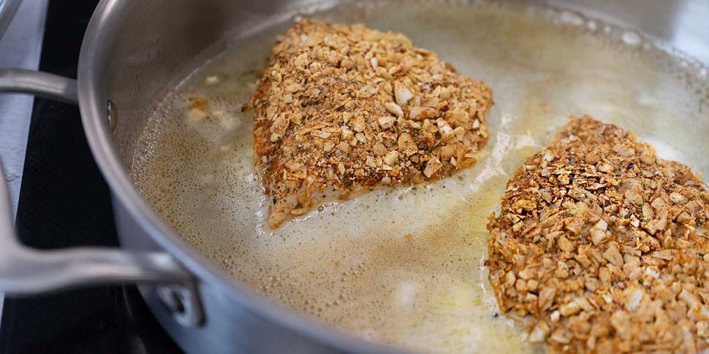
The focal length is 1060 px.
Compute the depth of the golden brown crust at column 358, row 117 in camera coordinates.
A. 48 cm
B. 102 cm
A
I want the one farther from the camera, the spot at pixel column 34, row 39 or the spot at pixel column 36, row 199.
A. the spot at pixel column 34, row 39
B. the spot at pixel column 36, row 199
A
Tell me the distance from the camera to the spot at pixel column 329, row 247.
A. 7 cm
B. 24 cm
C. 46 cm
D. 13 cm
C
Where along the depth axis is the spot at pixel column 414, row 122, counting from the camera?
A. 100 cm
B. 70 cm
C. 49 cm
C
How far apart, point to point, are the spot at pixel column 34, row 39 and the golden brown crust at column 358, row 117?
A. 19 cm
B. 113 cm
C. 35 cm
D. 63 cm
A
